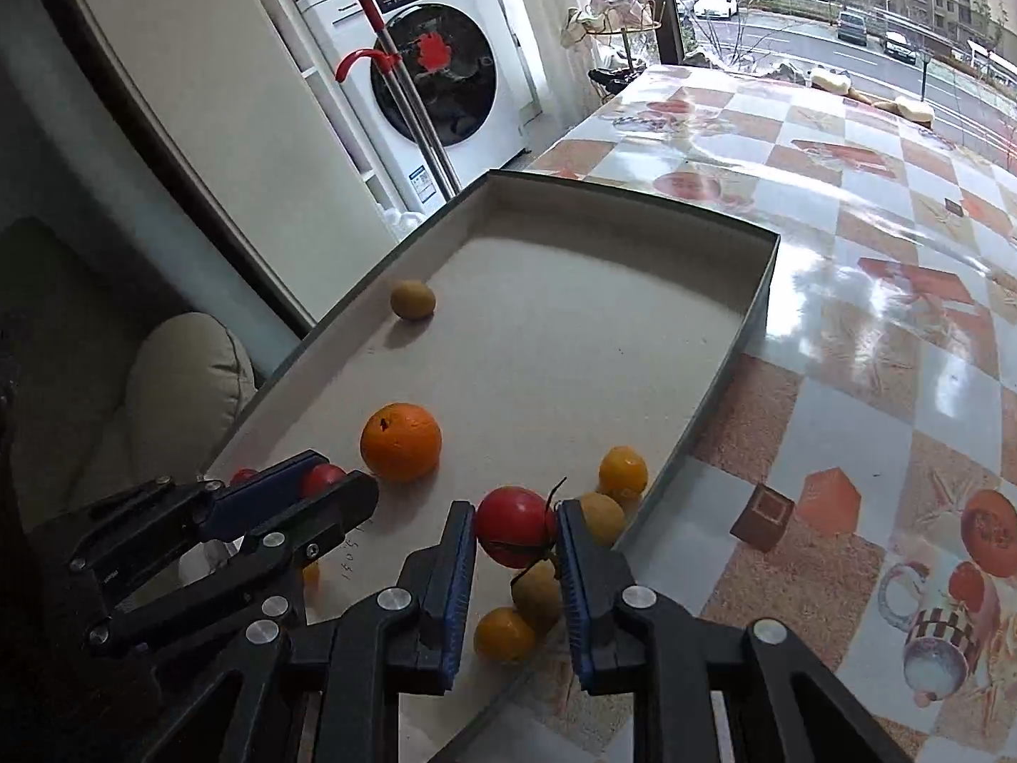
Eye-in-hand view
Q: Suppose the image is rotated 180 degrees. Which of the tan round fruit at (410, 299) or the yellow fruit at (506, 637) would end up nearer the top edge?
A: the yellow fruit
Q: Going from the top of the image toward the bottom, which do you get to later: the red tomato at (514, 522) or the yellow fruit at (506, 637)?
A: the yellow fruit
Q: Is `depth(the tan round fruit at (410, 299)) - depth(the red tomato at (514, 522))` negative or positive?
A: positive
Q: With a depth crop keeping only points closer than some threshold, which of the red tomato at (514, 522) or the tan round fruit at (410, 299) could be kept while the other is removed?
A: the red tomato
